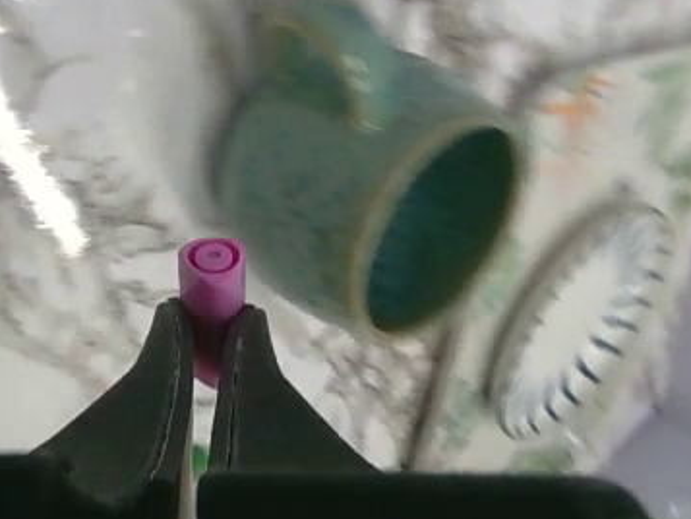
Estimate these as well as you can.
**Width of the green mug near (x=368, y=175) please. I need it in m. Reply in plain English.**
The green mug near (x=368, y=175) is approximately 0.117 m in width.

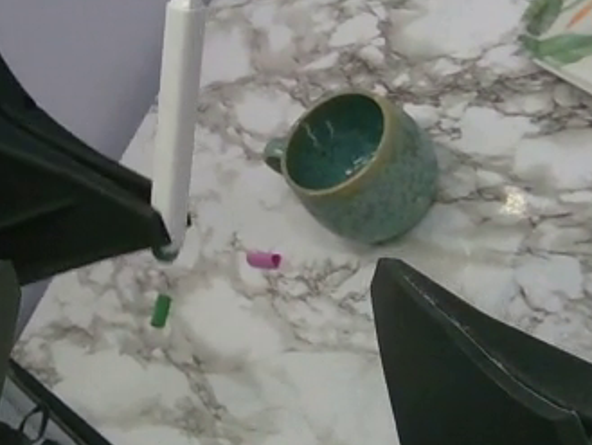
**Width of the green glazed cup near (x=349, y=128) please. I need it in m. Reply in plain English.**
The green glazed cup near (x=349, y=128) is approximately 0.097 m in width.

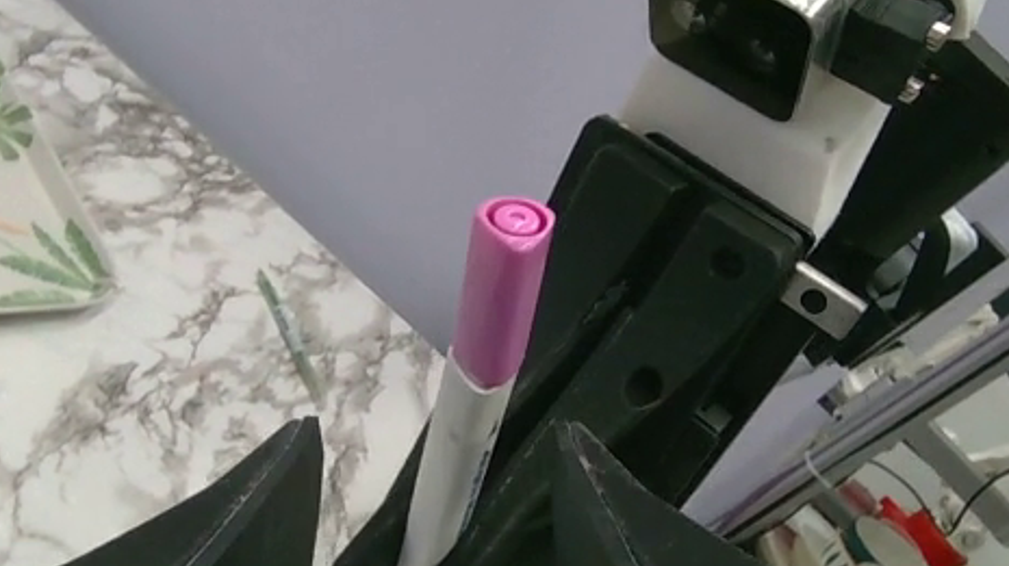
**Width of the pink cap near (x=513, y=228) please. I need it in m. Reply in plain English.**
The pink cap near (x=513, y=228) is approximately 0.011 m in width.

